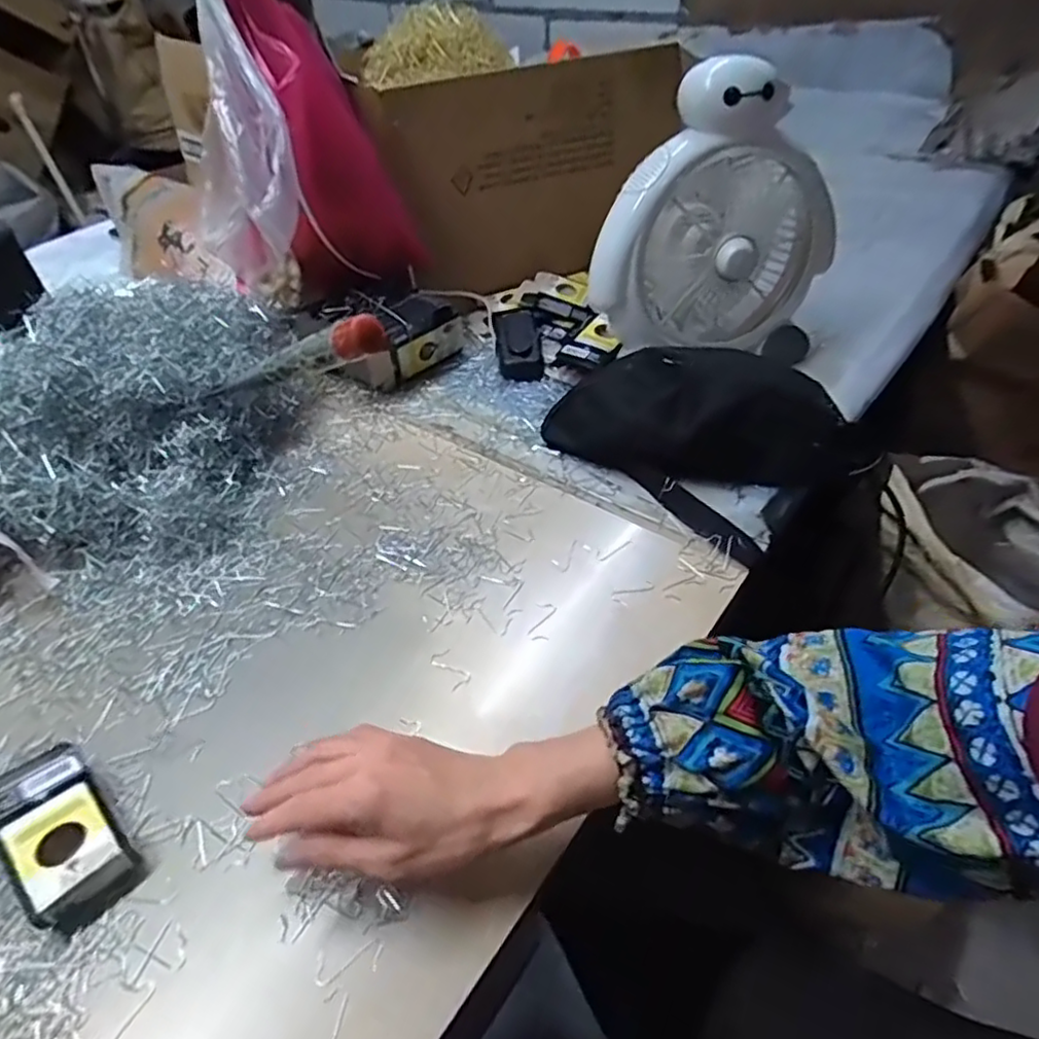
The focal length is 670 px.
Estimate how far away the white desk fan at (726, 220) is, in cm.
66.3
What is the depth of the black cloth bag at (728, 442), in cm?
59.2
